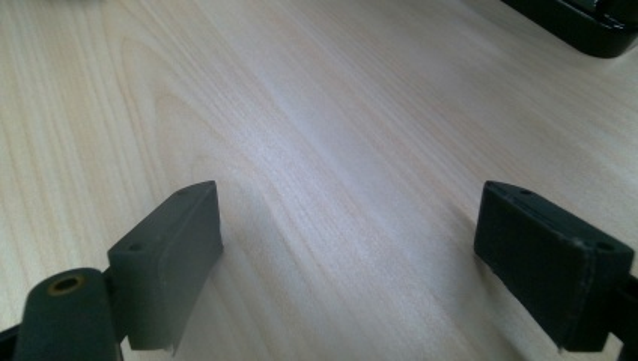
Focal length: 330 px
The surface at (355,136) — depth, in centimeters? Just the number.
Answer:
12
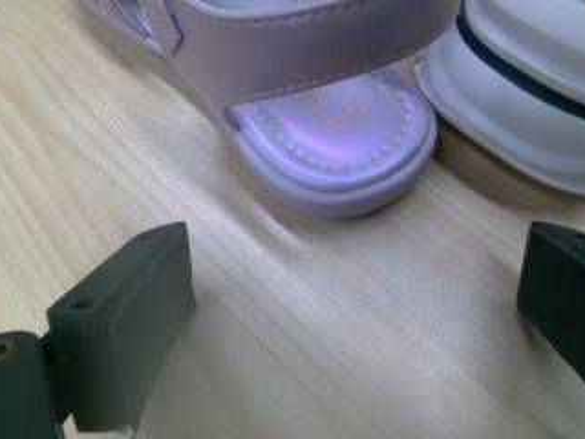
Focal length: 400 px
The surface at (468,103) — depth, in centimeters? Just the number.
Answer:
10
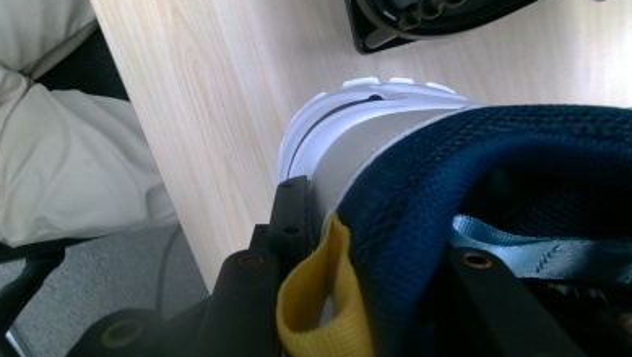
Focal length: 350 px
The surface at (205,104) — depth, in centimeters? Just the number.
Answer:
36
